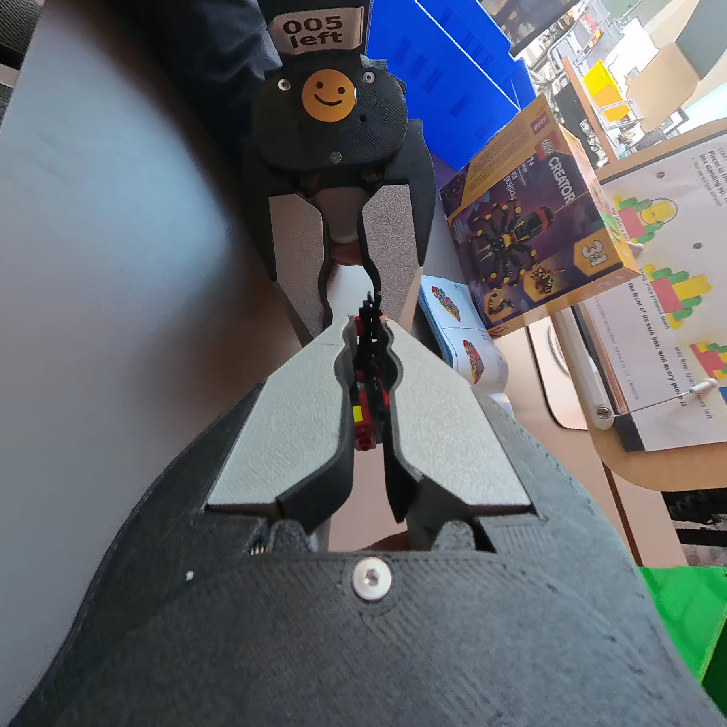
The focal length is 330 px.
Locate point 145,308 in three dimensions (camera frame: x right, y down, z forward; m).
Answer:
(-0.120, -0.031, 0.181)

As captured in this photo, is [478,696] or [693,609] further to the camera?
[693,609]

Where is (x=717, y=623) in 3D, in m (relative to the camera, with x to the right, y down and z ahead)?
(0.250, 0.183, 0.231)

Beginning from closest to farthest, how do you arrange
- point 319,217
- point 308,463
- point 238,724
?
point 238,724
point 308,463
point 319,217

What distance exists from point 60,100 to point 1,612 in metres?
0.256

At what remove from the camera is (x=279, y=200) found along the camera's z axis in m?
0.156

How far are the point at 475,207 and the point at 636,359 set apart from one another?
0.230 meters

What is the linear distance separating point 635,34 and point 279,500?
5.628 meters

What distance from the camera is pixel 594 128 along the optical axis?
1.643 meters

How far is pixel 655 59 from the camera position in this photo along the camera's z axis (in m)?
1.512

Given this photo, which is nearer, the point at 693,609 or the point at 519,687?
the point at 519,687

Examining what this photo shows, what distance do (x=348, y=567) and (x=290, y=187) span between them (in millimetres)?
160

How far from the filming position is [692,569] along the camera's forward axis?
0.320 meters

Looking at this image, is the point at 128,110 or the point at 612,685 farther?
the point at 128,110

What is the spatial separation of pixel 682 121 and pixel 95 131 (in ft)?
11.037

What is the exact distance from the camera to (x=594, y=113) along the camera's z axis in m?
1.627

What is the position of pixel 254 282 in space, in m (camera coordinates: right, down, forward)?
(-0.075, -0.056, 0.223)

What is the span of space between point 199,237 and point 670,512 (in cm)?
205.5

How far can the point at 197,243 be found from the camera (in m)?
0.209

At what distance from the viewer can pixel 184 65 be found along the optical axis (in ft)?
0.708

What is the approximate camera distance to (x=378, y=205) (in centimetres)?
15.6

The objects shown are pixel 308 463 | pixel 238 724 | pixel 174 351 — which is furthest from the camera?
pixel 174 351

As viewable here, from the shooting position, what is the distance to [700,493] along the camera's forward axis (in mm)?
1364
